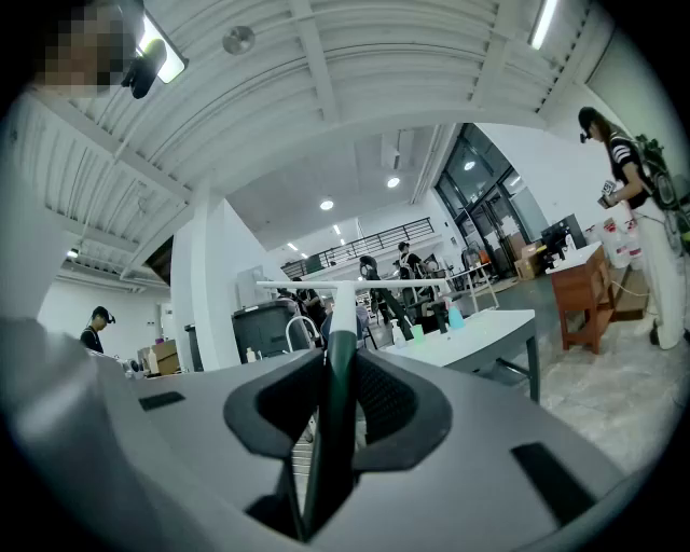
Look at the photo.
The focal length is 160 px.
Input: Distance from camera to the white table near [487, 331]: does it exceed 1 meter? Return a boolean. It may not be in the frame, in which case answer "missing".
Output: False
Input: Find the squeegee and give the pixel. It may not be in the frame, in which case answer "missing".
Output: [345, 315]
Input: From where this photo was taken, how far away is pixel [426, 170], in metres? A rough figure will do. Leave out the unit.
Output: 4.9
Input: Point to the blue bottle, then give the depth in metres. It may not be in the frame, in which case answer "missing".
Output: [453, 315], 0.8 meters
